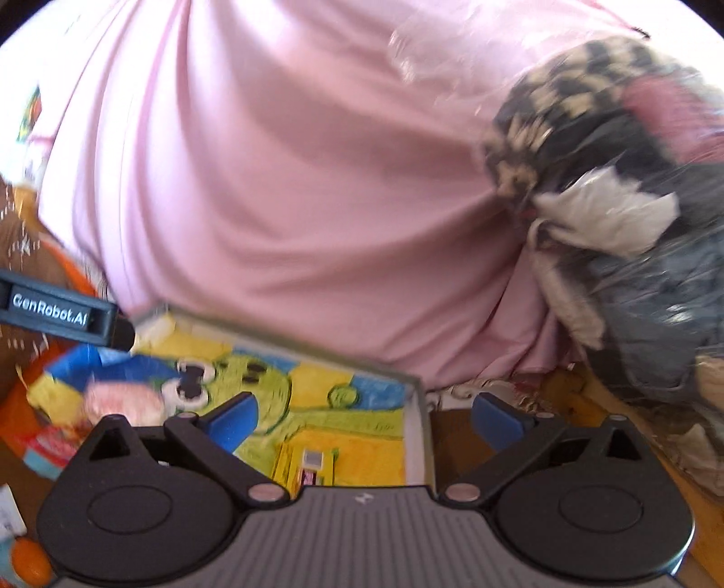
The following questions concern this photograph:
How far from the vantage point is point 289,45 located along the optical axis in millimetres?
362

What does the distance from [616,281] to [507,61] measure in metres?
0.239

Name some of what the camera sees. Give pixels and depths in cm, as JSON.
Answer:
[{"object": "yellow snack packet", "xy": [305, 468], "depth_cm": 25.1}]

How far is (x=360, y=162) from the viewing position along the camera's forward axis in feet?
1.350

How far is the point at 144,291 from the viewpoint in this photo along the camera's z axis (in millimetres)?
388

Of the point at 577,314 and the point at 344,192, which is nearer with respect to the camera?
the point at 577,314

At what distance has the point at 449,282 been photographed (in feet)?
1.401

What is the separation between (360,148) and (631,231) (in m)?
0.337

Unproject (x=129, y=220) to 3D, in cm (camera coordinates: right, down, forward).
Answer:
(-33.1, -13.1, 37.2)

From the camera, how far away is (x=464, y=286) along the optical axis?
0.432m

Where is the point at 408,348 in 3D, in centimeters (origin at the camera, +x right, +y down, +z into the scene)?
(5.2, 4.2, 40.8)

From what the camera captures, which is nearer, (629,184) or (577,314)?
(629,184)

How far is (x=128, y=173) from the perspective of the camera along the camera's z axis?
36.2 centimetres

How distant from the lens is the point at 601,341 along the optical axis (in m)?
0.266

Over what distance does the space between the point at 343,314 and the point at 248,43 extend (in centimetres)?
41.9

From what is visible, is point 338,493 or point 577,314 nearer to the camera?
point 338,493

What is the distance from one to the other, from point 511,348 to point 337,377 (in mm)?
226

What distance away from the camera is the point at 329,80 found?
1.227 feet
